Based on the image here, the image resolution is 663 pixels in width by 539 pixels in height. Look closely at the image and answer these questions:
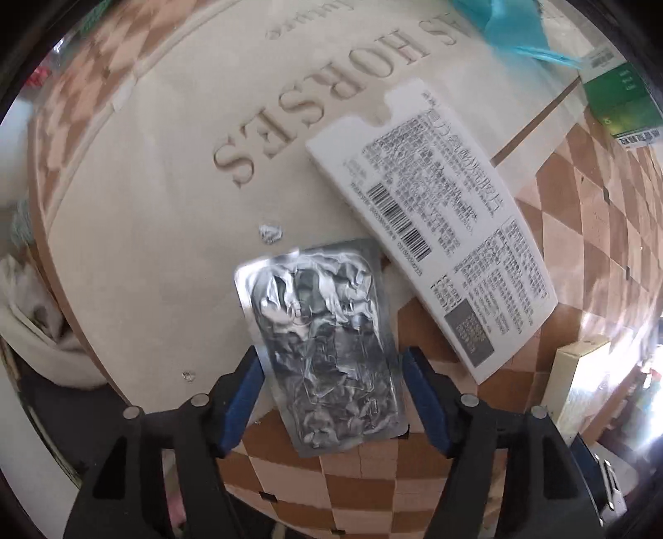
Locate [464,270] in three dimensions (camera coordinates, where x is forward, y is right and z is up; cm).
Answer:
(10.6, 6.0, 0.4)

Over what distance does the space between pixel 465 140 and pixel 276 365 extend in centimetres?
13.6

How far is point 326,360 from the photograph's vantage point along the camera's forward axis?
0.349 feet

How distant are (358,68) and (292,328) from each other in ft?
0.43

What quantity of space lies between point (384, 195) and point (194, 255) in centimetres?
9.9

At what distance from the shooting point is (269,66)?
0.318 ft

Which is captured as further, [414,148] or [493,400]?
[493,400]

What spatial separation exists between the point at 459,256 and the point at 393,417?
83 mm

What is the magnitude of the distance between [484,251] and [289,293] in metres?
0.09

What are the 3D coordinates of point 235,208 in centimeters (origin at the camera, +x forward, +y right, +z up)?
(11.4, -4.9, 3.6)

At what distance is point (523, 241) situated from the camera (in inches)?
3.98

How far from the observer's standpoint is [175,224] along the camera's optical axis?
0.12 meters

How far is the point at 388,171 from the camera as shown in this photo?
100 millimetres

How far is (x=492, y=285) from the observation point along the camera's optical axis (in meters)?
0.11

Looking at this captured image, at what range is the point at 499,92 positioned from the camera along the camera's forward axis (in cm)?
9.1

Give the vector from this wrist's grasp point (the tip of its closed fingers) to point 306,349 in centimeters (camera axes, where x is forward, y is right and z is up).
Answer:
(-2.5, -1.2, 0.5)

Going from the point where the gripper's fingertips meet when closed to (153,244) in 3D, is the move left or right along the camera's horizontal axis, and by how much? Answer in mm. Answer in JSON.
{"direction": "left", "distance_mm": 103}

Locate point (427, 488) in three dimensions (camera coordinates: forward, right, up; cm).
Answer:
(13.4, 7.0, -15.8)

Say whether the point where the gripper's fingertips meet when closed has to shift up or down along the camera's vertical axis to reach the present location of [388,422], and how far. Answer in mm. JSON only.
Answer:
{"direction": "down", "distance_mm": 35}

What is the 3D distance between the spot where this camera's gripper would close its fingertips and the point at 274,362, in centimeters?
3.8

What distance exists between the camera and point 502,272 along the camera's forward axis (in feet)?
0.34

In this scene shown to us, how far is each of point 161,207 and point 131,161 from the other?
4.4 cm

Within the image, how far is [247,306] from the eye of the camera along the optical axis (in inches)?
4.00
